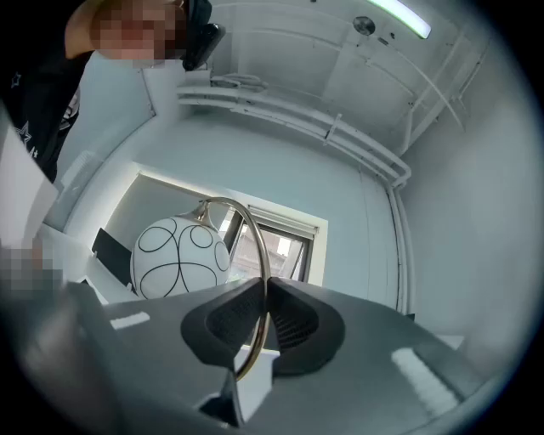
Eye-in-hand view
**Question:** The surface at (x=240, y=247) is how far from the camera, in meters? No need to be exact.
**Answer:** 1.13 m

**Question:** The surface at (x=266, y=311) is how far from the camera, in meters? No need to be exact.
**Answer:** 0.09 m

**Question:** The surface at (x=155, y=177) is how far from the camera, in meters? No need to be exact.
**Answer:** 1.04 m

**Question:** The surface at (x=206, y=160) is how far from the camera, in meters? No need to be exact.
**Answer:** 1.09 m

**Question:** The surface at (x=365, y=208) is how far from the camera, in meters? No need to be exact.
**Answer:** 1.24 m

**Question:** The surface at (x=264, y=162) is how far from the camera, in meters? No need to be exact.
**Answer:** 1.20 m

